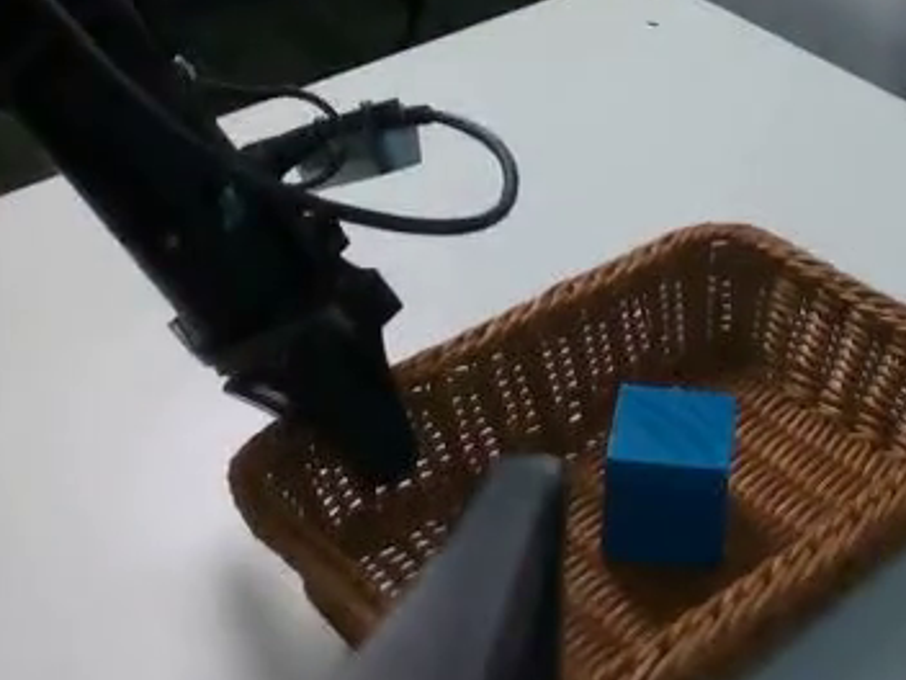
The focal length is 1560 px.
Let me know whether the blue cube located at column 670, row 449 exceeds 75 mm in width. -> no
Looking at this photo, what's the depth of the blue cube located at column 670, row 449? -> about 64.2 cm
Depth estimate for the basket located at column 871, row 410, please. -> about 72.4 cm
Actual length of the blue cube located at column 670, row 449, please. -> about 7.2 cm
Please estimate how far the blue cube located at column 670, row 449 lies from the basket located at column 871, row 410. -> about 12.6 cm
